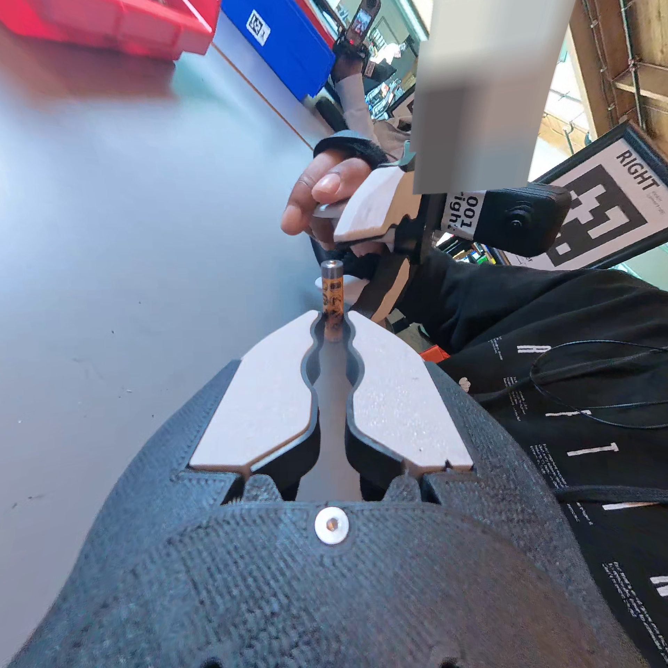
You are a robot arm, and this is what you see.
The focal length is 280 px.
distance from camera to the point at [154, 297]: 17.2 cm
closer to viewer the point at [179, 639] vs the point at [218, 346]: The point at [179, 639]
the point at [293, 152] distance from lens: 46.4 cm
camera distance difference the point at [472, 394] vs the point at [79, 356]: 18.7 cm
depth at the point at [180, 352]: 16.8 cm
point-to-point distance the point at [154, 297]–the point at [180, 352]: 3.9 cm
